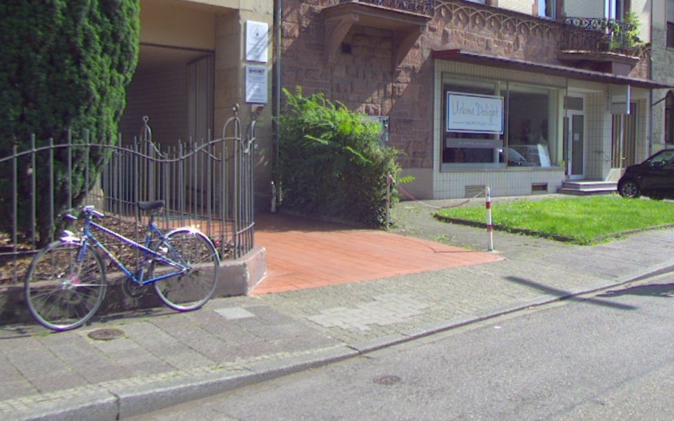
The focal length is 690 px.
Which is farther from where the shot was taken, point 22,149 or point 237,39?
point 237,39

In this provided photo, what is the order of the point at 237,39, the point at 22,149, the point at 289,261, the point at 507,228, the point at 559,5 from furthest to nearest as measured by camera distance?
the point at 559,5, the point at 237,39, the point at 507,228, the point at 289,261, the point at 22,149

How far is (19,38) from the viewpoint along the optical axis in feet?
19.0

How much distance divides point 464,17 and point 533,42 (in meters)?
3.10

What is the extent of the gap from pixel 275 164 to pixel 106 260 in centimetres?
813

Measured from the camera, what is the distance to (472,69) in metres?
18.0

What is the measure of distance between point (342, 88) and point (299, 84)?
1.19 metres

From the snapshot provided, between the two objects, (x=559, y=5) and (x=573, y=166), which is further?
(x=573, y=166)

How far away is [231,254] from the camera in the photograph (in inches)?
271

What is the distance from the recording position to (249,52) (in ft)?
43.9

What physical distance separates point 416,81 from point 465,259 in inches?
335

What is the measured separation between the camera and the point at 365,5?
1430 centimetres

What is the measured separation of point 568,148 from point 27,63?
20.6 metres

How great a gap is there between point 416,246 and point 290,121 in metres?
4.76

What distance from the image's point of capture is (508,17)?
18.8m

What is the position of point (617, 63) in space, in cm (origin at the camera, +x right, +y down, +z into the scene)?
(867, -434, 2105)

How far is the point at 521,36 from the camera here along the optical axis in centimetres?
1919

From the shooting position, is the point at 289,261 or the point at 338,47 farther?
the point at 338,47

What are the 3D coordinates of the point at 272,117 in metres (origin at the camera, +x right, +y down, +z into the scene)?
(-1.31, -1.82, 13.97)

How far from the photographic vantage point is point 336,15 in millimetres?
14551

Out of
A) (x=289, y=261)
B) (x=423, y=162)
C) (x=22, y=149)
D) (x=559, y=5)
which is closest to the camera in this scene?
(x=22, y=149)

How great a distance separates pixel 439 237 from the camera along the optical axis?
35.2 ft

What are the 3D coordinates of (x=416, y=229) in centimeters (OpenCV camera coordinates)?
(129, 29, 1134)
